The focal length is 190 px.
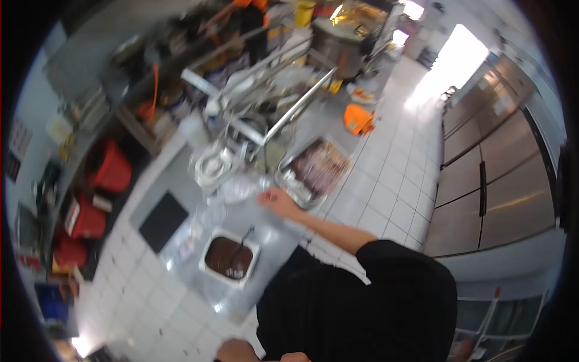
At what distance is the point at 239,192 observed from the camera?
2.301 ft

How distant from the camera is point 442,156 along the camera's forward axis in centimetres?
195.5

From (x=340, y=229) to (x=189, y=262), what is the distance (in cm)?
56.7

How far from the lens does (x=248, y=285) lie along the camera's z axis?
0.59 metres

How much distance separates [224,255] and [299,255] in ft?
1.10

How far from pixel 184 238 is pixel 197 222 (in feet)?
0.30

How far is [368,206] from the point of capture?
1.69 meters

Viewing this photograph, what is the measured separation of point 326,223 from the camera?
0.50m

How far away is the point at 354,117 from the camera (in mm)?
887

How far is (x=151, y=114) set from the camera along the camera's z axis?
1282 mm

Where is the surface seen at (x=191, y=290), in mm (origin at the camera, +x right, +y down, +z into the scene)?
(-421, 454, 626)

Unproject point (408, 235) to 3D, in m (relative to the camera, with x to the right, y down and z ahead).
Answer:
(1.260, 0.530, 1.598)

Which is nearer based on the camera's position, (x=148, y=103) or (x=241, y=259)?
(x=241, y=259)

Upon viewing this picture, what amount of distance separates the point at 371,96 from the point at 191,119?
1.08 m

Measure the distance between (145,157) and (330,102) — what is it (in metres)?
1.82

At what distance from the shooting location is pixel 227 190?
696 mm

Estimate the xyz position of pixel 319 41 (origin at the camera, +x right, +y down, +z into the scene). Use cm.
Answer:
(18.5, -86.7, 85.7)

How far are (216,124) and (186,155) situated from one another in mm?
202

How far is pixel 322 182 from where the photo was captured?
722 millimetres
